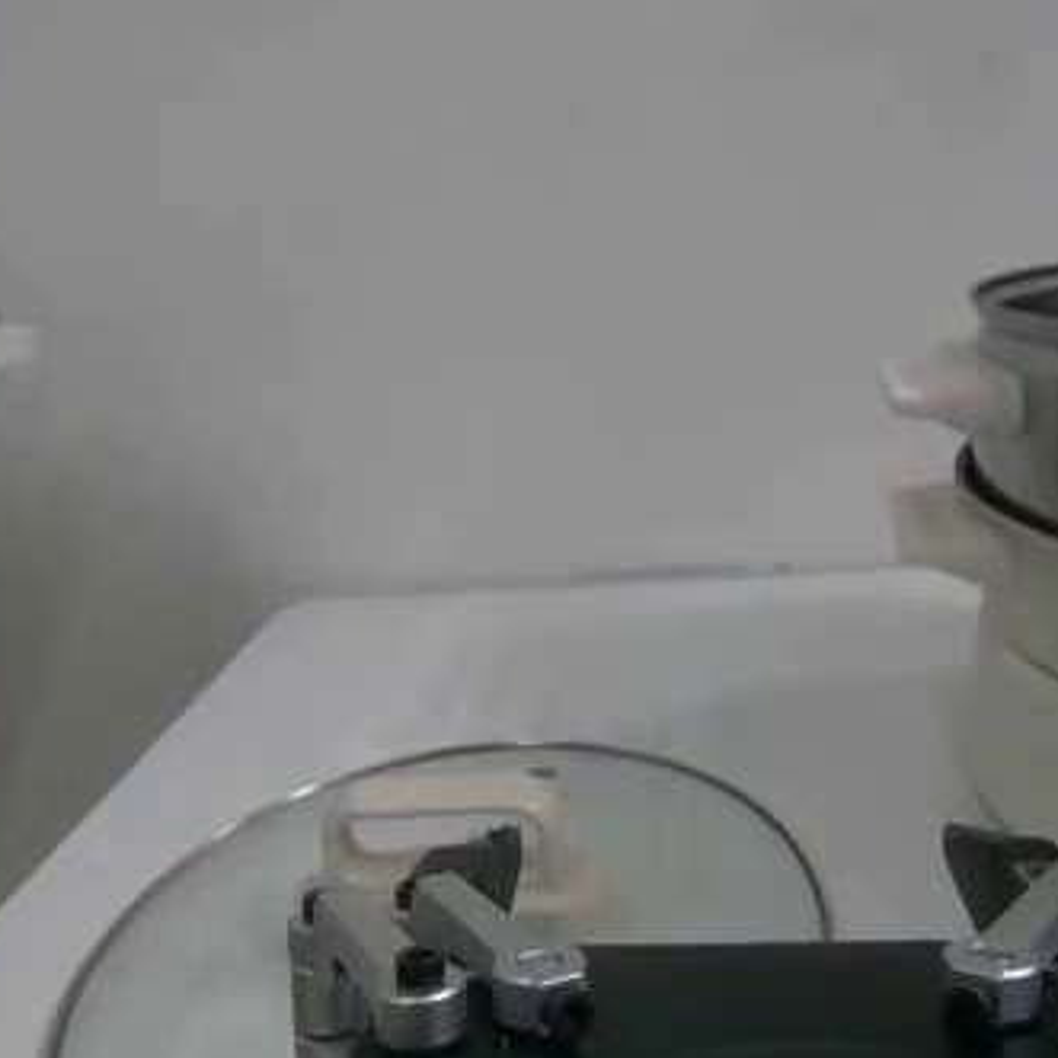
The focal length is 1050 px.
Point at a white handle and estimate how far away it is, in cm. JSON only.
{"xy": [950, 391], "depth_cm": 38.0}
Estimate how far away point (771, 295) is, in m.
0.68
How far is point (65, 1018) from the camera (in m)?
0.38
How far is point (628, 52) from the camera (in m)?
0.62
